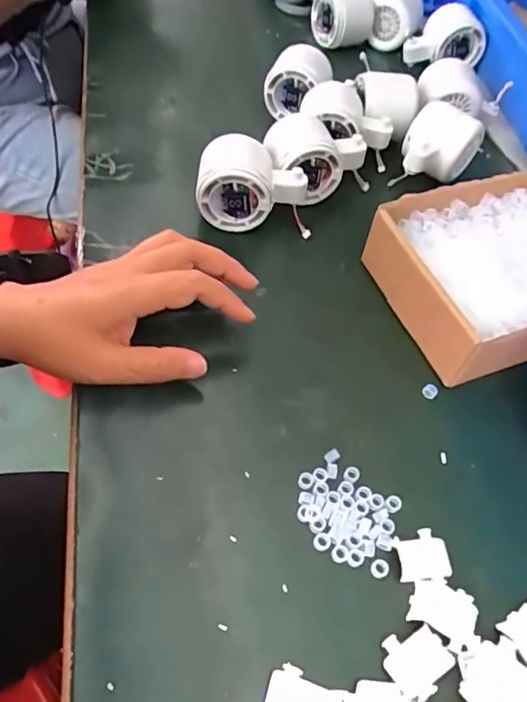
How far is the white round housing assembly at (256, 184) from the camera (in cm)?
42.6
